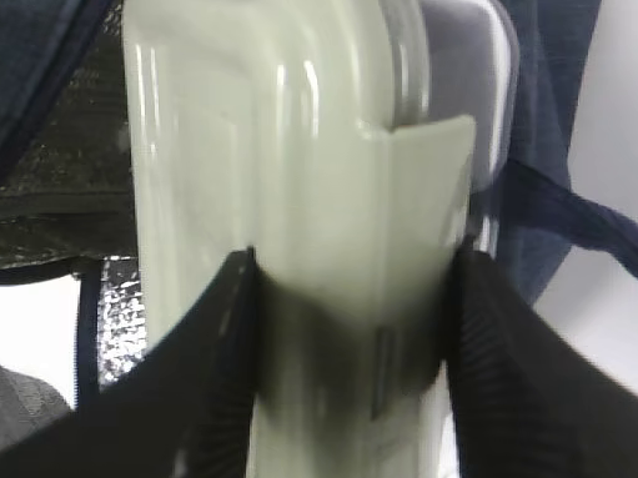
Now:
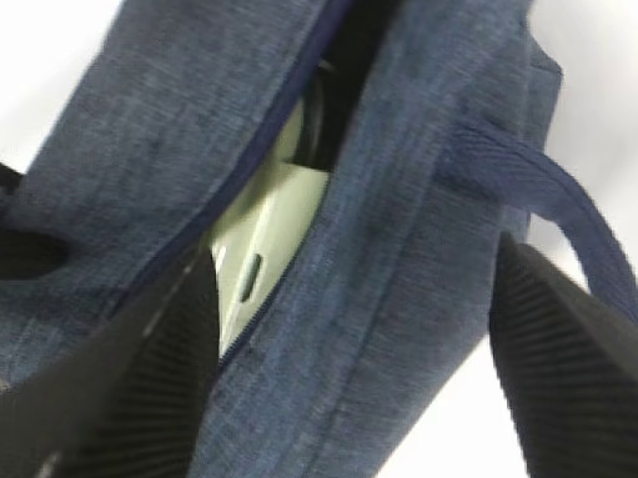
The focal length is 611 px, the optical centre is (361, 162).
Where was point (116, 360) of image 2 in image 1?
on the gripper
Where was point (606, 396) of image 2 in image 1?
on the gripper
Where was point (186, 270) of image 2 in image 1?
on the gripper
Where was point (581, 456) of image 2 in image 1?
on the gripper
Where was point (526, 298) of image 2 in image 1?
on the gripper
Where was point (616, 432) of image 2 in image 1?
on the gripper
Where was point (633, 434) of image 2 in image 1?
on the gripper
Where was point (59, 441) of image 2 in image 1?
on the gripper
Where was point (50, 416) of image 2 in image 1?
on the gripper
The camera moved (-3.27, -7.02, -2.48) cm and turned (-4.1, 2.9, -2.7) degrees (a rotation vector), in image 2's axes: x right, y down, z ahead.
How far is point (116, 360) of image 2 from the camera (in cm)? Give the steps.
Same point in image 1: it moves with the camera, so can't triangulate
Depth by eye ~ 7.9 cm
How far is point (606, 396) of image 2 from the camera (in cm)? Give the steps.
Same point in image 1: it moves with the camera, so can't triangulate
Depth by eye ~ 7.5 cm
